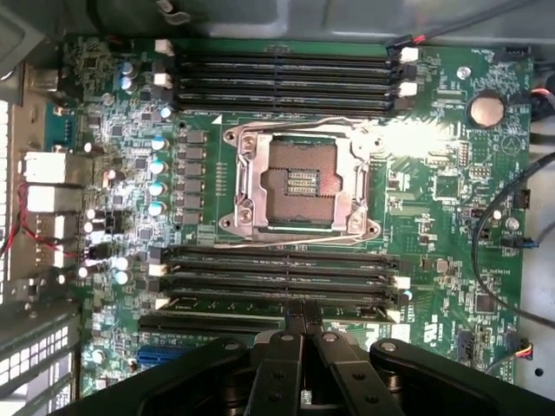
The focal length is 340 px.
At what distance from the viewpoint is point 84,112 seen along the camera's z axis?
0.222 meters

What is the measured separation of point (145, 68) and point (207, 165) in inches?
2.96

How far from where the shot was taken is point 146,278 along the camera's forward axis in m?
0.223

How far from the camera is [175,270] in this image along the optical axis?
0.701 feet

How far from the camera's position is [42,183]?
0.196 m

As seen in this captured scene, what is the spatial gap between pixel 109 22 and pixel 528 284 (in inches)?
12.13

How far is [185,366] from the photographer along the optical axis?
9.0 centimetres

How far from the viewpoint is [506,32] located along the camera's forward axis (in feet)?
0.643

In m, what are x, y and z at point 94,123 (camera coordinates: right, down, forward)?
(-0.119, -0.058, 0.221)

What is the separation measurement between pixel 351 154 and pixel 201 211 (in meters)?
0.101

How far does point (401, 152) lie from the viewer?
21.4 cm

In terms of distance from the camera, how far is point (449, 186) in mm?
214

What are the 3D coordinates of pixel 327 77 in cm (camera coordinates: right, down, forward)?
(3.1, -8.4, 21.2)

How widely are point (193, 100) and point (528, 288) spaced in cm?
24.7

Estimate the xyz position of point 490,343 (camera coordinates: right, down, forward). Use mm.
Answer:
(136, 84, 216)

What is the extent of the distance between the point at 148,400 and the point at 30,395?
164 millimetres

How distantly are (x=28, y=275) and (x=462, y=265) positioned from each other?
26.6 centimetres

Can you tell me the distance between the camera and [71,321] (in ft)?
0.705
